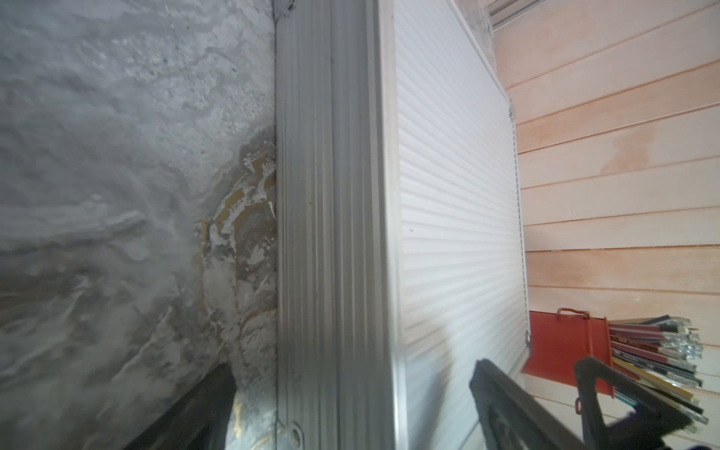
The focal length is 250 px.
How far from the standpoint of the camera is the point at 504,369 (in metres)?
0.152

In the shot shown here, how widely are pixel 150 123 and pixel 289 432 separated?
0.397 ft

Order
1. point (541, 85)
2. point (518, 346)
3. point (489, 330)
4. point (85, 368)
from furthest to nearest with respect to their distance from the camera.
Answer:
point (541, 85) > point (518, 346) > point (489, 330) > point (85, 368)

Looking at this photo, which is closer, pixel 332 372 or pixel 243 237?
pixel 332 372

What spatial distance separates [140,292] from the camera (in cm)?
8.1

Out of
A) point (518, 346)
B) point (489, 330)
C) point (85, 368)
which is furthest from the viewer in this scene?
point (518, 346)

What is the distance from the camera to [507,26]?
0.498 meters

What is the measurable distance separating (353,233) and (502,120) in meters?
0.189

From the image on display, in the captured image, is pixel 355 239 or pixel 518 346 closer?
pixel 355 239

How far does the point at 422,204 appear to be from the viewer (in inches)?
3.57

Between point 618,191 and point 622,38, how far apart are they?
229 mm

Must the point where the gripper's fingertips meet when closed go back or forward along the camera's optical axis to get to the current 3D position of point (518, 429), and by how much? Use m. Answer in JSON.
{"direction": "back", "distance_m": 0.025}

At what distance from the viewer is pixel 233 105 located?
0.107 metres

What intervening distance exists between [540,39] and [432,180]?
1.909ft

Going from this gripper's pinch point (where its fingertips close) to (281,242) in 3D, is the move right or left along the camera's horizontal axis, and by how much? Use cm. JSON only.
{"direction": "left", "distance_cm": 3.3}

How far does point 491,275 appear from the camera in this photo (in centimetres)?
14.9

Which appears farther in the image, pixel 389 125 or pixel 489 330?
pixel 489 330

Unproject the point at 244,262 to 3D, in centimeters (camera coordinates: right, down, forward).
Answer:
(-4.6, 1.3, 10.6)

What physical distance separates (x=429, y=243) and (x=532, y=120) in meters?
0.549

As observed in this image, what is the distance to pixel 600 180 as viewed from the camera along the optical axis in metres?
0.434

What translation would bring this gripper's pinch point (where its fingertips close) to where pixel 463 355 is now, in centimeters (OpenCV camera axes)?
(4.7, 0.0, 1.4)

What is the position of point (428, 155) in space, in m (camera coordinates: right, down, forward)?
(0.029, -0.027, 0.097)

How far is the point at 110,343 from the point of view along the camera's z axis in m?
0.075

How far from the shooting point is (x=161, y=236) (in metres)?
0.086

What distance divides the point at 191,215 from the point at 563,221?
58.9 cm

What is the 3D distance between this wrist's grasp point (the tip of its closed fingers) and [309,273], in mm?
39

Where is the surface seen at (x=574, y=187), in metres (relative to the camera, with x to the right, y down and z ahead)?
(0.401, -0.074, 0.457)
